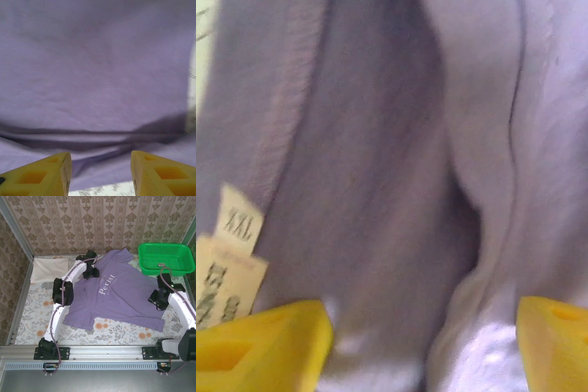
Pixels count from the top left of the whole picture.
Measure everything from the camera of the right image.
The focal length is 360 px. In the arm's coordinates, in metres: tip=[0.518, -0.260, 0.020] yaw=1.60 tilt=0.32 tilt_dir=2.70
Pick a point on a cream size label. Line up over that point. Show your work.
Cream size label: at (240, 221)
Spot straight below the gripper: (417, 314)
Offset right in the picture ≈ -0.040 m
Offset up in the picture ≈ 0.029 m
Picture right, in the arm's axes = (cos(yaw), sin(yaw)) = (cos(1.60), sin(1.60)) = (-0.029, 1.000)
Picture up, in the arm's axes = (-sin(yaw), cos(yaw)) = (-1.000, -0.029)
Move = offset right * picture right + offset up * picture up = -0.040 * (-0.029, 1.000) + 0.029 * (-1.000, -0.029) = (-0.028, -0.041) m
New position = tip + move = (0.518, -0.260) + (-0.028, -0.041) = (0.490, -0.301) m
Length of the move = sqrt((-0.028)^2 + (-0.041)^2) = 0.050 m
Lined up to begin with (within 0.02 m)? 0.050 >= 0.02, so no
